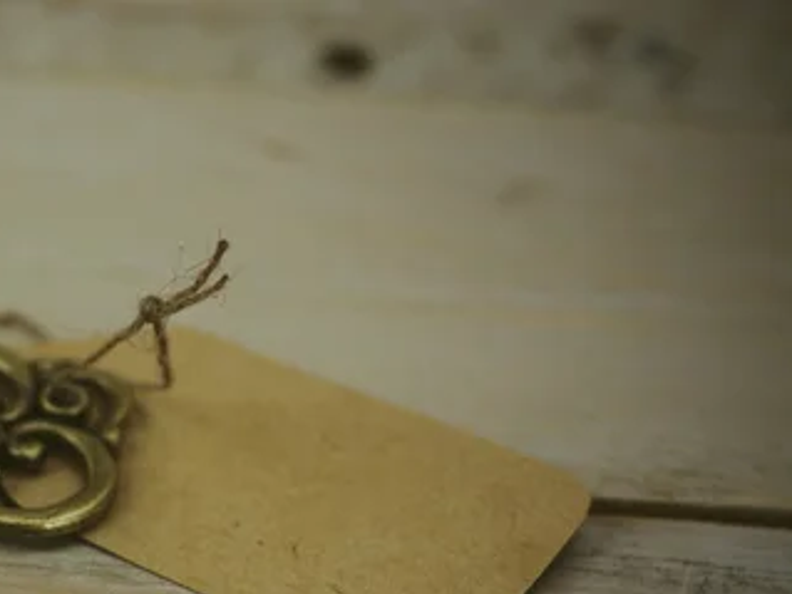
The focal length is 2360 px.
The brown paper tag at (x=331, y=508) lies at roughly 0.235m from the camera.
